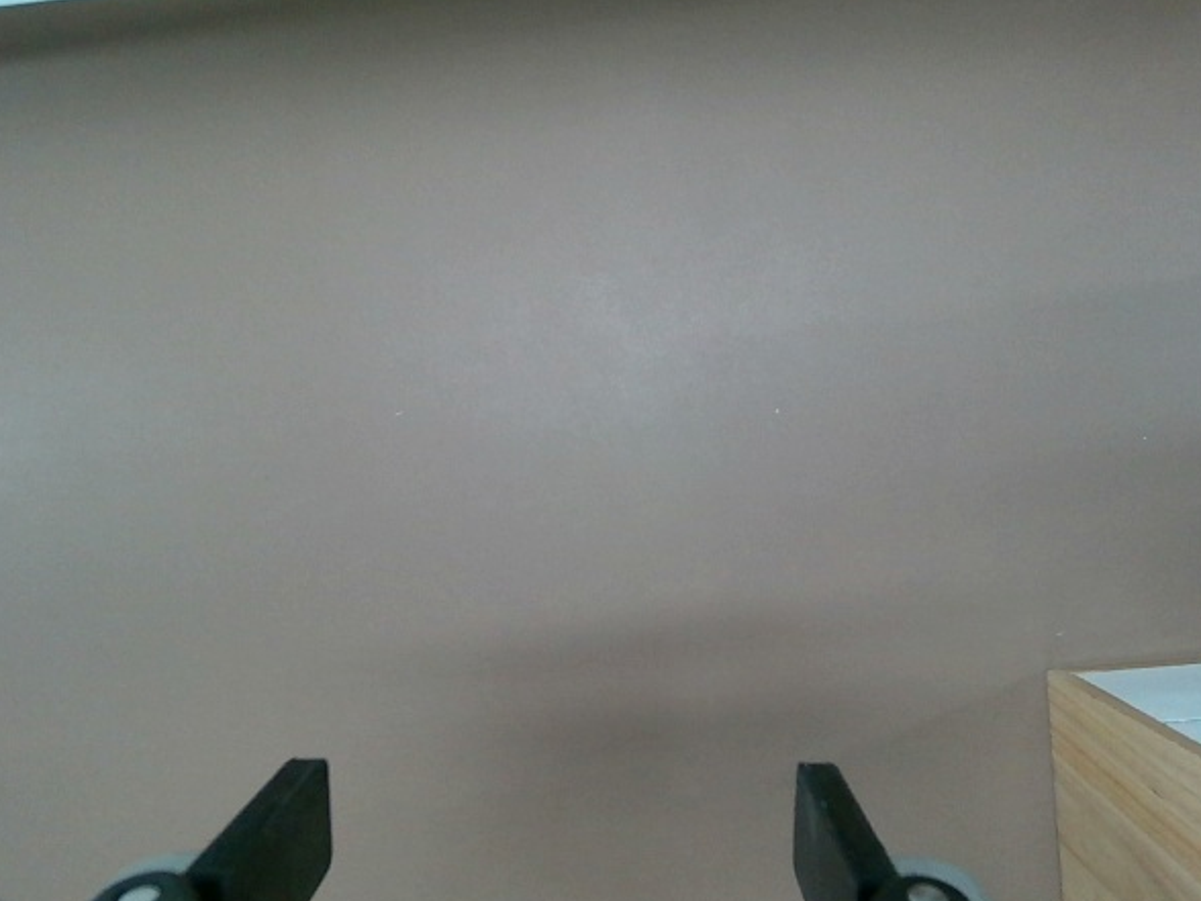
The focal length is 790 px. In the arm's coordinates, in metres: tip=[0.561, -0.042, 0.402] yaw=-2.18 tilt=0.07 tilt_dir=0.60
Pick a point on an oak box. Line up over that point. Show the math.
Oak box: pixel (1161, 801)
Where the gripper would land: (640, 530)
Error right in the picture ~ 0.291 m
Error up in the picture ~ -0.139 m
Picture right, in the arm's axes = (cos(yaw), sin(yaw)) = (cos(-2.18), sin(-2.18)) = (-0.572, -0.820)
Picture up, in the arm's axes = (-sin(yaw), cos(yaw)) = (0.820, -0.572)
Move = error right * picture right + error up * picture up = 0.291 * (-0.572, -0.820) + (-0.139) * (0.820, -0.572) = (-0.280, -0.159) m
New position = tip + move = (0.561, -0.042) + (-0.280, -0.159) = (0.281, -0.201) m
Length of the move = sqrt((-0.280)**2 + (-0.159)**2) = 0.322 m
Lined up to begin with (within 0.02 m)? 0.322 >= 0.02, so no
